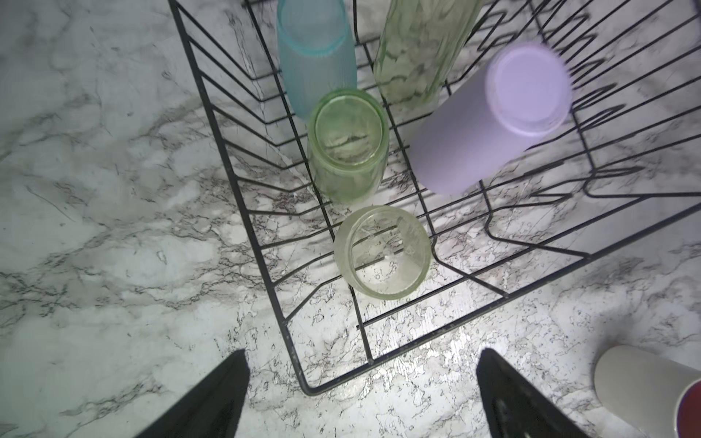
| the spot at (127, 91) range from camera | 0.281 m |
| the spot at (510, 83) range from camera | 0.156 m |
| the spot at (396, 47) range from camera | 0.222 m |
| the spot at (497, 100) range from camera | 0.155 m |
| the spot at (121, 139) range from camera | 0.277 m |
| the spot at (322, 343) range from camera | 0.288 m |
